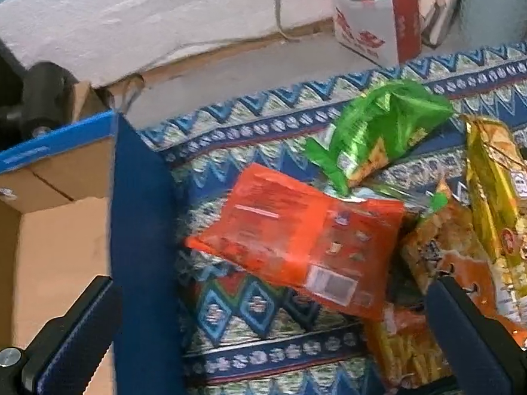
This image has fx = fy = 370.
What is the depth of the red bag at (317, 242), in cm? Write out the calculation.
Physical size ≈ 13.1 cm
Opposite edges: (220, 217), (388, 261)
Size in pixels = √((388 - 220)² + (261 - 217)²) = 174 px
Depth = focal length × physical size / size in pixels = 370 × 13.1 / 174 = 27.9 cm
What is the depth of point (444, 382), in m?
0.228
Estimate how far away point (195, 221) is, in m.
0.322
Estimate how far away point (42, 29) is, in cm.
75.6
